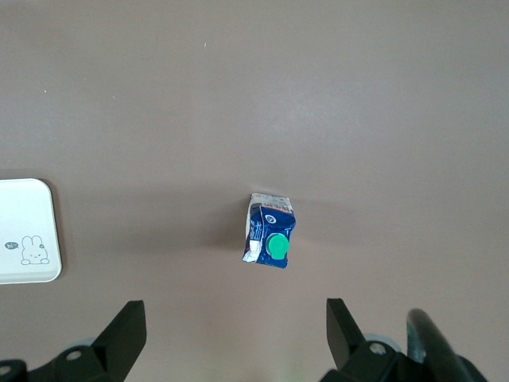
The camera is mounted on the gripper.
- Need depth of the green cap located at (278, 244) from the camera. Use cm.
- Estimated at 43.0cm.
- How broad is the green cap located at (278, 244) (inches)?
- It measures about 1.2in.
